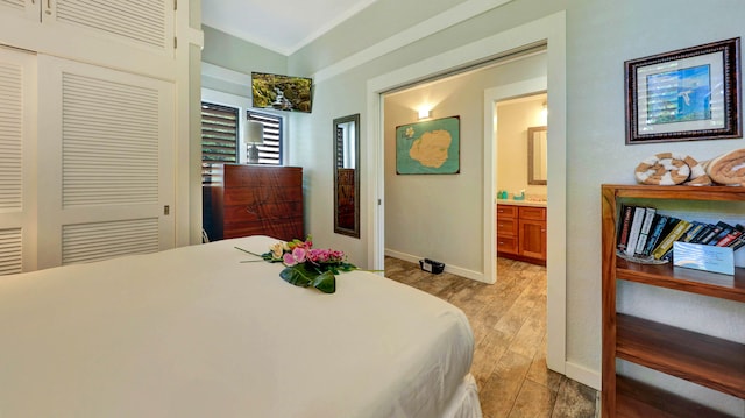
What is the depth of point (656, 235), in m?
1.346
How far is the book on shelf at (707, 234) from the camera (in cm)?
121.8
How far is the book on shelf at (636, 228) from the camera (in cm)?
138.2
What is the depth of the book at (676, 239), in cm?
127.9
